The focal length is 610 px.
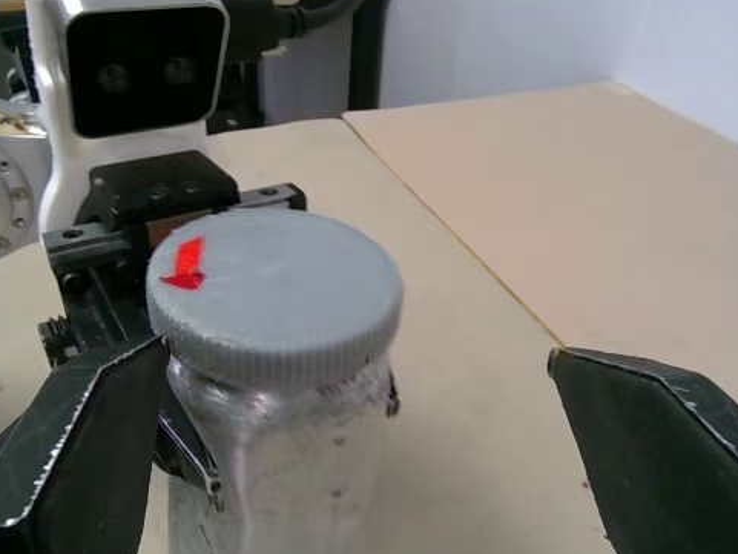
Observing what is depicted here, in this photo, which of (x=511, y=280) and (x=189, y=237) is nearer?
(x=189, y=237)

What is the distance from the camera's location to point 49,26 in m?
0.135

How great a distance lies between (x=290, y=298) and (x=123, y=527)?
48 millimetres

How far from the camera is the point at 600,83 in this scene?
2.878ft

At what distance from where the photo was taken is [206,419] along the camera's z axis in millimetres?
105

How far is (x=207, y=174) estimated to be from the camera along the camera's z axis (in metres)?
0.165

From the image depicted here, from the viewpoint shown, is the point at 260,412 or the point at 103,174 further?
the point at 103,174

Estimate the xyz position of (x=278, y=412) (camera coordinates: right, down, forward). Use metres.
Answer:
(-0.016, 0.023, 0.103)

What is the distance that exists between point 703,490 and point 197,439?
3.21 inches

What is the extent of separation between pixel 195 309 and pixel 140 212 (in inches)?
2.19

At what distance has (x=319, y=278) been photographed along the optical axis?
0.114 m

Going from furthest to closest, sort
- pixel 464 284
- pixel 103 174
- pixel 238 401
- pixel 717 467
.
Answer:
1. pixel 464 284
2. pixel 103 174
3. pixel 238 401
4. pixel 717 467

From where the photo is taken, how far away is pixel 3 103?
220 millimetres

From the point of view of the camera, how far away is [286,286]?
111mm

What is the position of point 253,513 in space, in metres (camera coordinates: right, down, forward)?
(-0.023, 0.046, 0.115)

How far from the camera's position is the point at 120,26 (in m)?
0.136

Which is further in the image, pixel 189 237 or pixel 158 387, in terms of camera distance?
pixel 189 237

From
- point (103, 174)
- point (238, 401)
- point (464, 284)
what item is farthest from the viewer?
point (464, 284)

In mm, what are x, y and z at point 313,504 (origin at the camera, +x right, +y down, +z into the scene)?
(-12, 47, 124)

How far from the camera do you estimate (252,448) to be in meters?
0.105

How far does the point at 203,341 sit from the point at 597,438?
2.48 inches

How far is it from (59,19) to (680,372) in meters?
0.139
